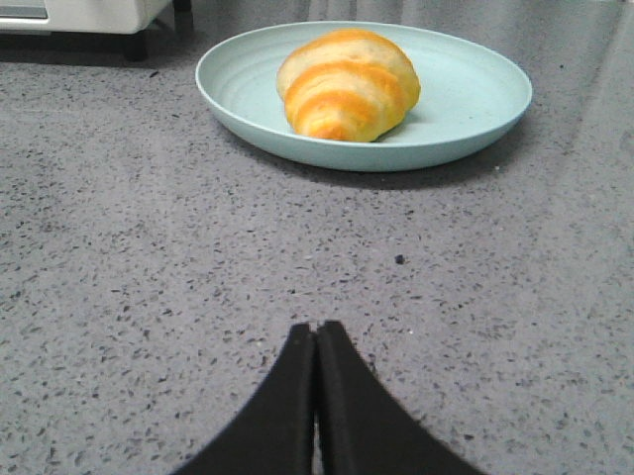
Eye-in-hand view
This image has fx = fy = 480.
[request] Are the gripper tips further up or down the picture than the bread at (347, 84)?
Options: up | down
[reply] down
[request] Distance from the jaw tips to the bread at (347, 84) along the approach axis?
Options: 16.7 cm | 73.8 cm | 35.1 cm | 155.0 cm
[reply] 16.7 cm
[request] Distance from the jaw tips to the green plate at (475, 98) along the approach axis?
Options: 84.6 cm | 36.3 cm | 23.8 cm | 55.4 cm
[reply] 23.8 cm
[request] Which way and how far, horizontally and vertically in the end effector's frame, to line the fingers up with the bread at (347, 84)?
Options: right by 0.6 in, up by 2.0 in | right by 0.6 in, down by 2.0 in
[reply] right by 0.6 in, up by 2.0 in
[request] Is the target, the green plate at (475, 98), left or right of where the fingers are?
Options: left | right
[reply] right
